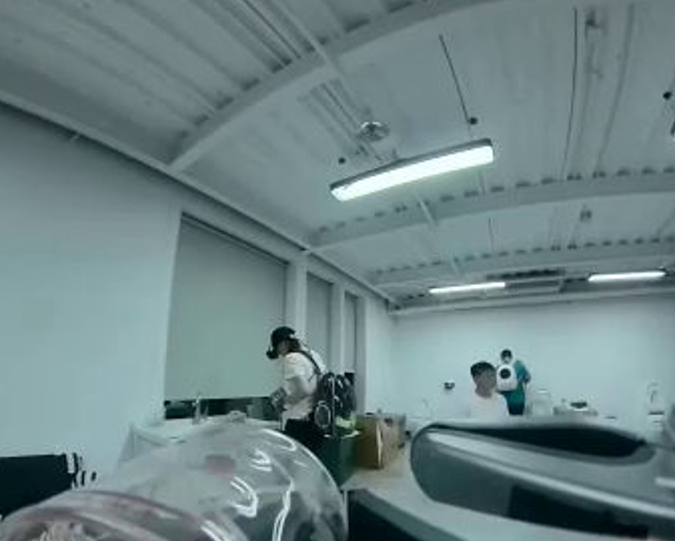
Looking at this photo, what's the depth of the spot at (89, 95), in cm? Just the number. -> 150.6
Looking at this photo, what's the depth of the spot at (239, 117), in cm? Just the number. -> 168.2
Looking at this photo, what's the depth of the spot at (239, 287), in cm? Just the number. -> 278.1
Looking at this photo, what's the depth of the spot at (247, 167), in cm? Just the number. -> 241.5
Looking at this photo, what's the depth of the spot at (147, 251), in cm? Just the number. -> 195.0
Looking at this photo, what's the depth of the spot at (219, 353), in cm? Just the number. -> 240.7
